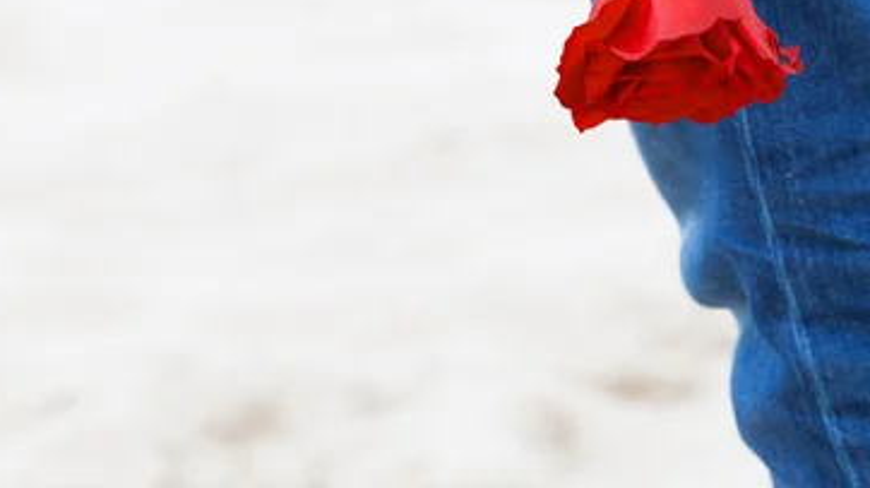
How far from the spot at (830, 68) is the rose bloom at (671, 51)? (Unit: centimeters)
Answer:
24 cm
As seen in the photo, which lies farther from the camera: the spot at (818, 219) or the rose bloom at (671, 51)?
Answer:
the spot at (818, 219)
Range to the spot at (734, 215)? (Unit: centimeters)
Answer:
125 cm
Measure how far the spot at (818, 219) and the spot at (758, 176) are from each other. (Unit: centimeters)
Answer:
3 cm
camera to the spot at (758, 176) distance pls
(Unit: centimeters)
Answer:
122 cm
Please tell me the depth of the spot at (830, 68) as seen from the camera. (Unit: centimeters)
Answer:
121 cm
